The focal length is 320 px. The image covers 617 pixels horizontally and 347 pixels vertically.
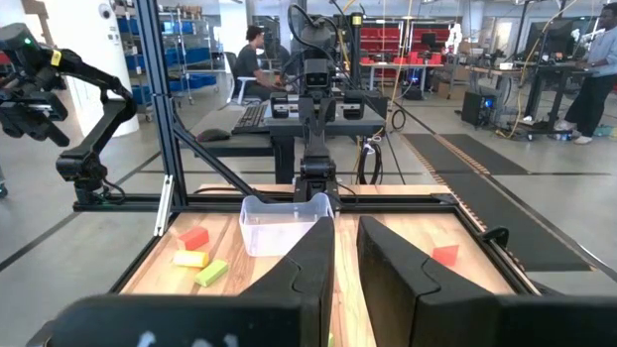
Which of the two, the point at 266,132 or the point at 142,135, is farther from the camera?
the point at 142,135

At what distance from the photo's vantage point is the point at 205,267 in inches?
25.26

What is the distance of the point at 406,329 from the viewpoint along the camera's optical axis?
0.063 meters

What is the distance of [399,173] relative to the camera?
312.8 centimetres

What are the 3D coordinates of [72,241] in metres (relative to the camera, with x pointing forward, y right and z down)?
(2.059, -1.503, 0.434)

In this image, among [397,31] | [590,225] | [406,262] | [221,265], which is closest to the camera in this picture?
[406,262]

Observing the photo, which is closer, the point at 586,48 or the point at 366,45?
the point at 586,48

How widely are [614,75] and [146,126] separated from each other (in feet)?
19.119

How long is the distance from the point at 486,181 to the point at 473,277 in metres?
2.731

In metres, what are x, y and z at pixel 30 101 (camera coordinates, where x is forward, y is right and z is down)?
(0.686, -0.588, -0.152)

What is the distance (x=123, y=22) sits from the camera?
3724 millimetres

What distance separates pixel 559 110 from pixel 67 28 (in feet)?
19.276

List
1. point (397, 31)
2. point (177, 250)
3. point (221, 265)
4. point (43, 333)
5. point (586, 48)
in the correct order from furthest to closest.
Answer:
point (397, 31)
point (586, 48)
point (177, 250)
point (221, 265)
point (43, 333)

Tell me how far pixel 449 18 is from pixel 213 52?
3625 millimetres

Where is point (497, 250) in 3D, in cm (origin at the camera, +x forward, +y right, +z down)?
(67.0, 40.3, 16.4)

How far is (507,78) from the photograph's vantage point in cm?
444.9

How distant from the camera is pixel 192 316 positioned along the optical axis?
0.035 m

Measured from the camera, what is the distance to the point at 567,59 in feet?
12.491

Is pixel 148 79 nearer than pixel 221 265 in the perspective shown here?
No

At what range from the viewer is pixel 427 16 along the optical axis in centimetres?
461.4

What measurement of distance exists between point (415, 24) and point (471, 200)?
10.163 ft

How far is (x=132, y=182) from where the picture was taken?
2809mm

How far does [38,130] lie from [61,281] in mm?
1418
